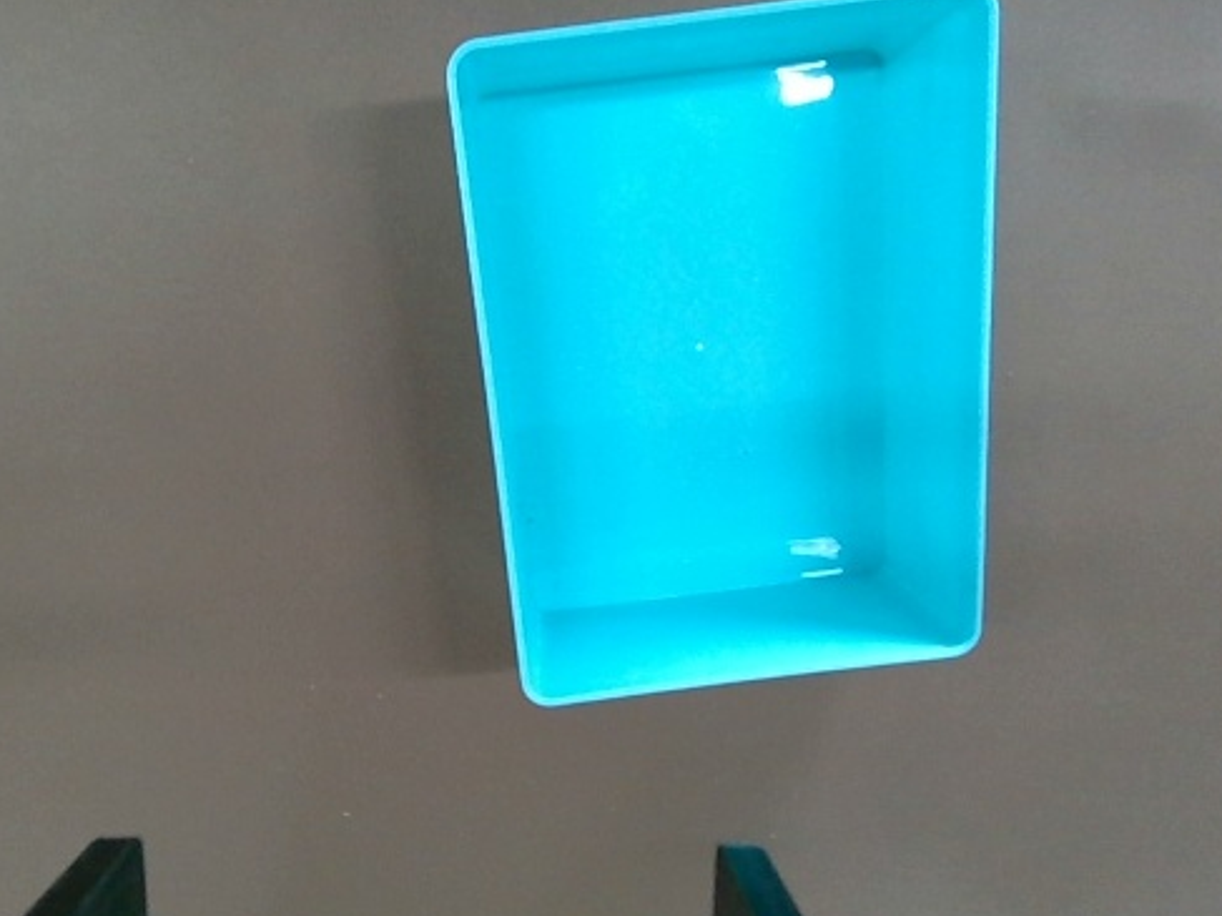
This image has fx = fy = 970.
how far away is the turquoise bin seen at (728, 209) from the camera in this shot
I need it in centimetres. Somewhere near 53.3 cm.
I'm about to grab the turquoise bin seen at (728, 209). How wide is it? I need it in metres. 0.259 m or so.
